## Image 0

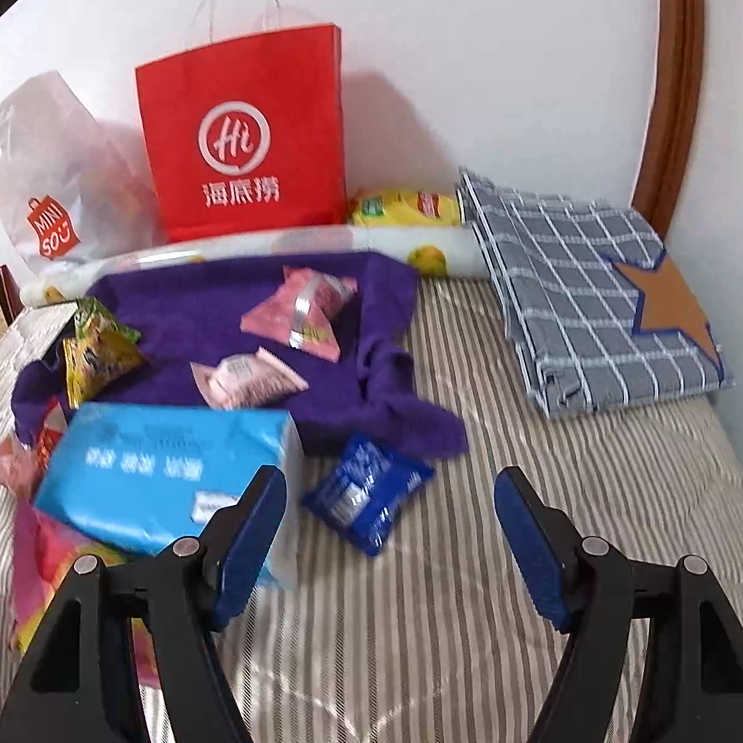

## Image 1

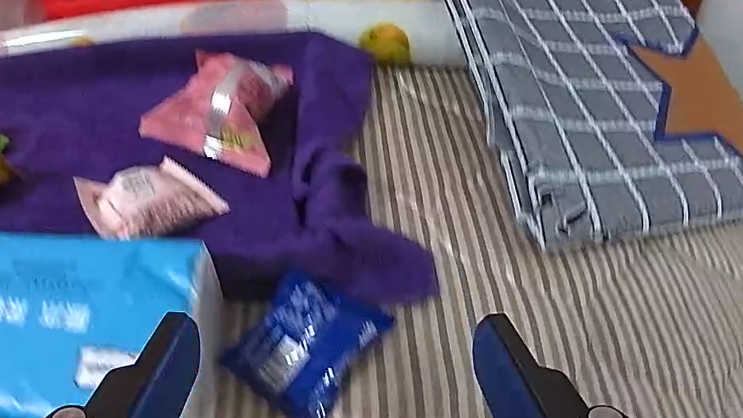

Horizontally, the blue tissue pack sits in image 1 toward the left.
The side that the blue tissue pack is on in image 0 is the left.
